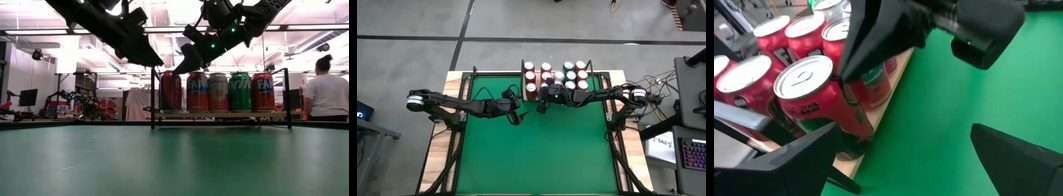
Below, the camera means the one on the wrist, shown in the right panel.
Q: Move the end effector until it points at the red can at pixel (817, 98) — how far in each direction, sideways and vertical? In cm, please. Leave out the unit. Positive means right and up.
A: (-7.3, 0.4)
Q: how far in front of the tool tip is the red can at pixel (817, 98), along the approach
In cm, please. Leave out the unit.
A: 4.9
